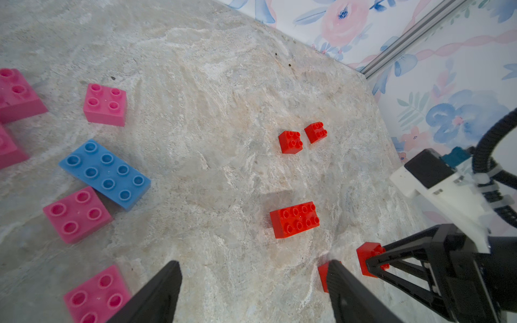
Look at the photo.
> If the long red block at [293, 220] and the blue brick at [92, 164] got mixed up and traded places, where would the blue brick at [92, 164] sit relative to the long red block at [293, 220] afterward, right or left?
right
> Which side of the long red block at [293, 220] do I put my fingers on to slide it farther from the gripper, left or right, in the camera view?
left
> If this photo were rotated 90 degrees clockwise, would the blue brick at [92, 164] end up nearer the top or bottom?
top
